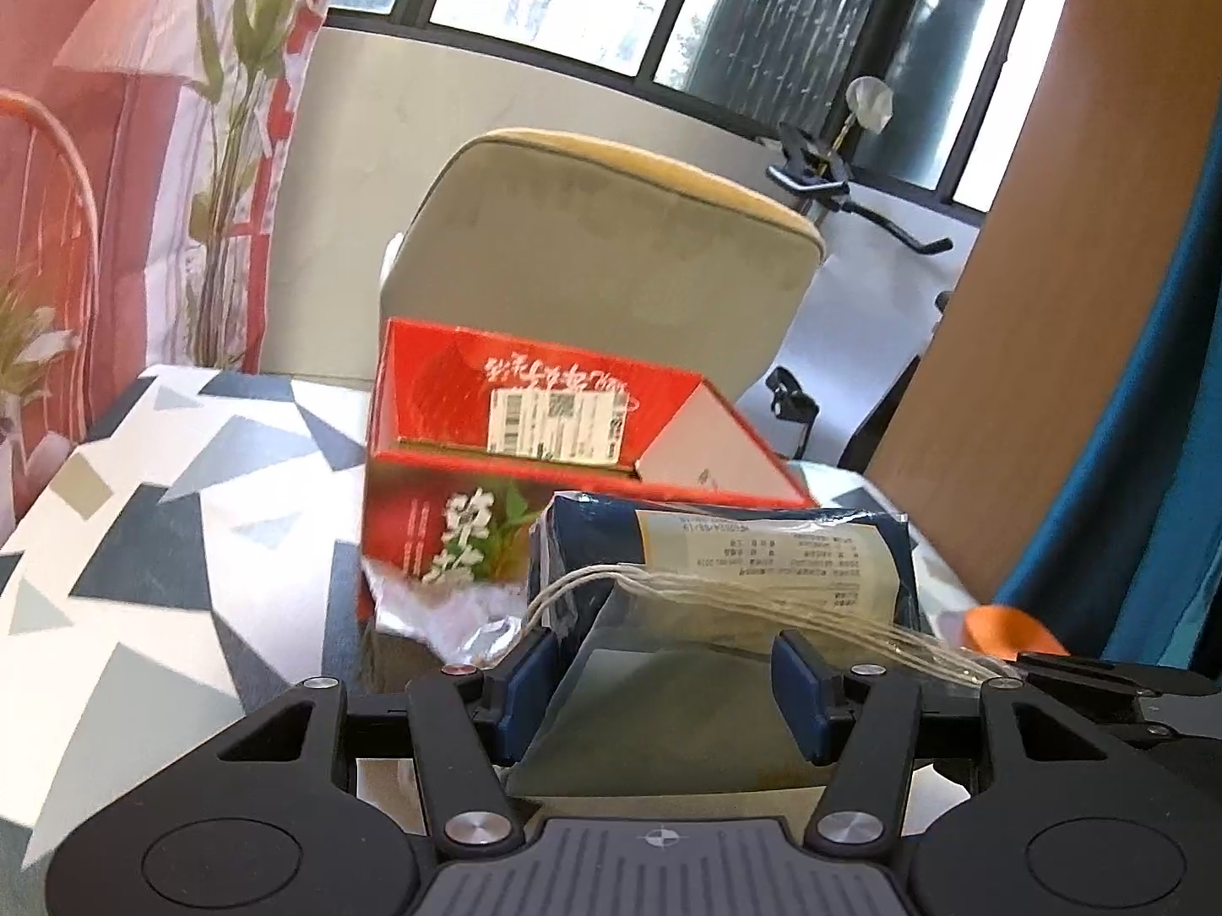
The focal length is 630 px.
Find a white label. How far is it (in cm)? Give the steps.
Position in the image: (546, 424)
Edges: (489, 418), (622, 429)
Apparent size = √((622 - 489)² + (429 - 418)²) = 133 px
True size ≈ 12.1 cm
Distance from the camera = focal length · true size / apparent size = 630 · 12.1 / 133 = 57.3 cm
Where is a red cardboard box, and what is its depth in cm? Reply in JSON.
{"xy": [486, 424], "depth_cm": 52.2}
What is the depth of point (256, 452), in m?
0.447
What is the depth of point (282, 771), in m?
0.062
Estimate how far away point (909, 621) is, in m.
0.176
